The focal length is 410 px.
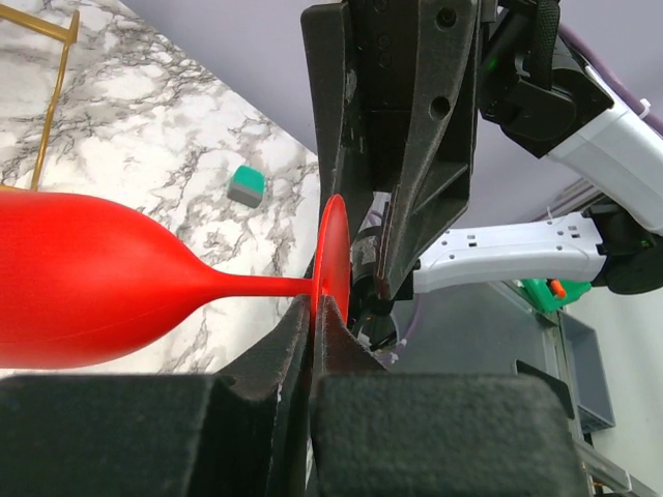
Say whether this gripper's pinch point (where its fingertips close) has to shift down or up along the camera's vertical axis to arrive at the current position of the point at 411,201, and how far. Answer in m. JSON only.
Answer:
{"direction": "up", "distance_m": 0.041}

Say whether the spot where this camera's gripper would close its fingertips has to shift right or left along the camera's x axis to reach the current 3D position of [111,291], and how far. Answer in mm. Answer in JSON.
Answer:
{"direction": "left", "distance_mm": 68}

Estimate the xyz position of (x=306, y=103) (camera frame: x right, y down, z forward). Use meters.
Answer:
(-0.048, -0.252, 0.678)

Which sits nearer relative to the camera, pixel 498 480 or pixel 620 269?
pixel 498 480

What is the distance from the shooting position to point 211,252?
48.3 cm

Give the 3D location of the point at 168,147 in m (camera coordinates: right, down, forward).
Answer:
(-0.216, -0.137, 0.523)

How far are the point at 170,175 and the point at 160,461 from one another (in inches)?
20.58

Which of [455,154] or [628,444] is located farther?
[628,444]

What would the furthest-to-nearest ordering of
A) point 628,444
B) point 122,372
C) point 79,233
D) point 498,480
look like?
1. point 628,444
2. point 122,372
3. point 79,233
4. point 498,480

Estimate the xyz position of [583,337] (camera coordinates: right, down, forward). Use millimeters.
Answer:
(1512, 507, 2444)

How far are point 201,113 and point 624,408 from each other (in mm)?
2545

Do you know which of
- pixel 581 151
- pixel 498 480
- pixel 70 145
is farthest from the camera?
pixel 70 145

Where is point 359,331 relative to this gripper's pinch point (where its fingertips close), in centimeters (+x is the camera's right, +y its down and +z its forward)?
(4.0, 8.6, 39.5)

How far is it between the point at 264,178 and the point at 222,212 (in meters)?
0.085

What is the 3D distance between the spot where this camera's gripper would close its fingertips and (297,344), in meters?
0.051

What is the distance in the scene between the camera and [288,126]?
2.329ft

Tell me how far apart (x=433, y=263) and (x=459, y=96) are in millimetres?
268

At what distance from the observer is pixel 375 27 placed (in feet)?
0.574

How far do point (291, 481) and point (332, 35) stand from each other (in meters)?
0.167

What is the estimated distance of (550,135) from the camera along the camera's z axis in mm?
264

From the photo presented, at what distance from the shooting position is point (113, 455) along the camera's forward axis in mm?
30

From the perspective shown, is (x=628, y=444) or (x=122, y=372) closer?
(x=122, y=372)

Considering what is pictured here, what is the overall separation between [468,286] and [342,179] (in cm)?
64.0

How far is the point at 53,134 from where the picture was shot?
0.440 metres

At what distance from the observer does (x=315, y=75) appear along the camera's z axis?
18.1cm

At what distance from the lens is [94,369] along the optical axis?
35.4 cm

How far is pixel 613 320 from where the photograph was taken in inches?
94.99
